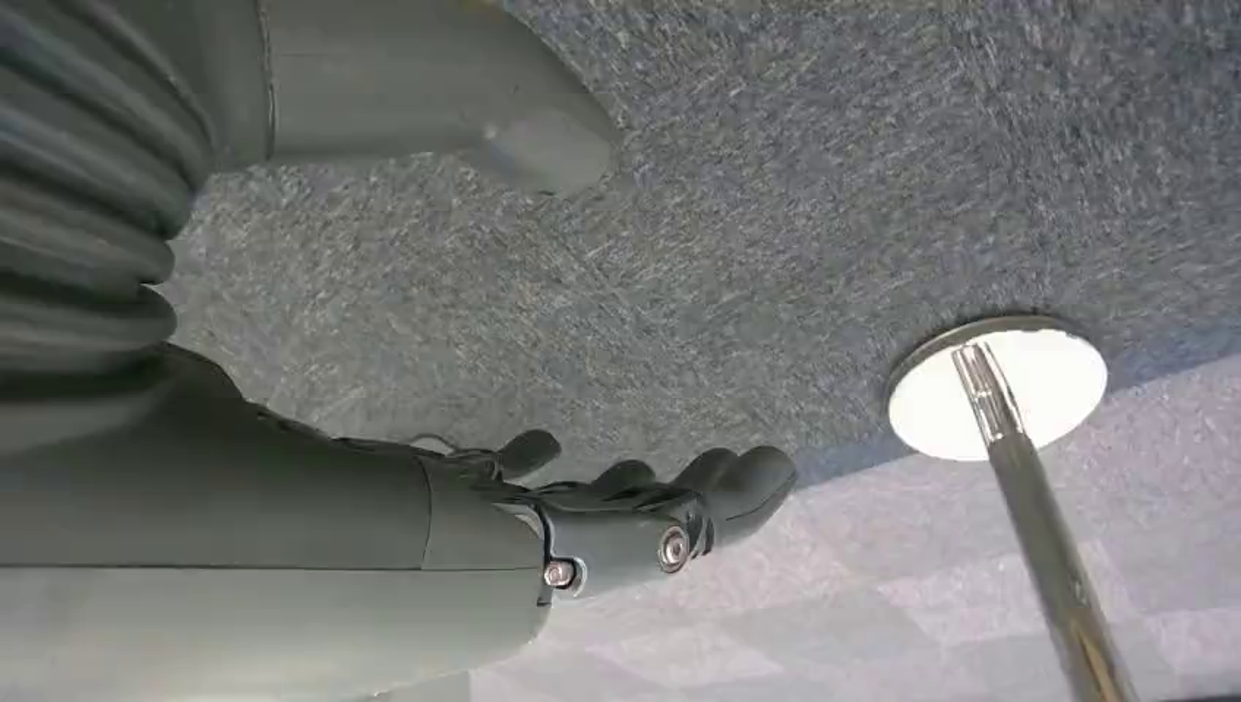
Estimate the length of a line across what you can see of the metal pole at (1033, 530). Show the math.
True size ≈ 5.9 cm
Opposite edges: (1018, 537), (1062, 519)
Size in pixels = √((1062 - 1018)² + (537 - 519)²) = 48 px
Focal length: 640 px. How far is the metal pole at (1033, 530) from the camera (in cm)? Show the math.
Depth = focal length · true size / size in pixels = 640 · 5.9 / 48 = 78.7 cm
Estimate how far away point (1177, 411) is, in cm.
106.8
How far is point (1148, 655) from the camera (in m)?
1.771
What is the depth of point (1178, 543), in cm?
137.5
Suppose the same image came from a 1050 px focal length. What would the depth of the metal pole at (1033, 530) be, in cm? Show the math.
Depth = focal length · true size / size in pixels = 1050 · 5.9 / 48 = 129.1 cm
